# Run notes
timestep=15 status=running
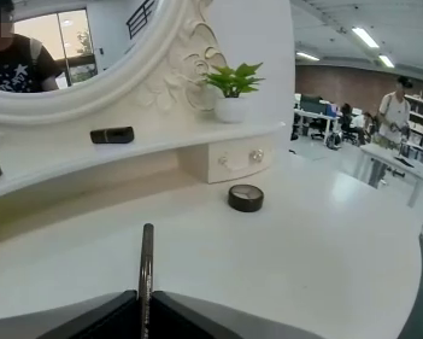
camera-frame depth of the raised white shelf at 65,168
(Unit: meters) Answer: Maybe 0.165m.
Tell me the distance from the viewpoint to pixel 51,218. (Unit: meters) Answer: Its depth is about 0.196m.
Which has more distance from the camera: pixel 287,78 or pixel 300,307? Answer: I'd go with pixel 287,78.
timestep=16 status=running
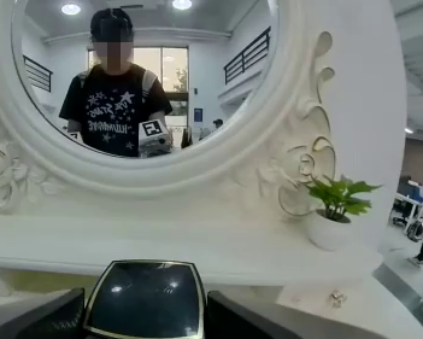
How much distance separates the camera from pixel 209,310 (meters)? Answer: About 0.088m.
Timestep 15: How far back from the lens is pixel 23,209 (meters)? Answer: Its depth is about 0.201m.
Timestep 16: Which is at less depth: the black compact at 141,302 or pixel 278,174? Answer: The closer one is the black compact at 141,302.
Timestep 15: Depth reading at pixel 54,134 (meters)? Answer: Close to 0.225m.
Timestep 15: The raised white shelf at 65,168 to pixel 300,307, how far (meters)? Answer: I'd say 0.279m.
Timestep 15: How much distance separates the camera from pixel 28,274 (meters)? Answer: Pixel 28,274 sits about 0.107m away.
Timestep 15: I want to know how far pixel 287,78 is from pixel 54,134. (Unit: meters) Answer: Roughly 0.628m in a straight line.
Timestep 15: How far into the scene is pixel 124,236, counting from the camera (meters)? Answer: The depth is 0.186m.
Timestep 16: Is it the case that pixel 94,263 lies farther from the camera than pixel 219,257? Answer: no
